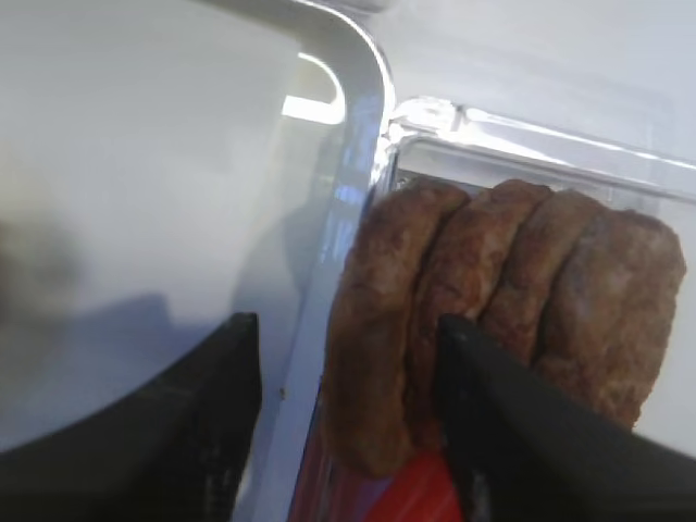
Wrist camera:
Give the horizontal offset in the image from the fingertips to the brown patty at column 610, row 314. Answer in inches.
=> Something like 3 in to the right.
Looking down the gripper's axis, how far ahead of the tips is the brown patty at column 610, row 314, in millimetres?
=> The brown patty at column 610, row 314: 26 mm.
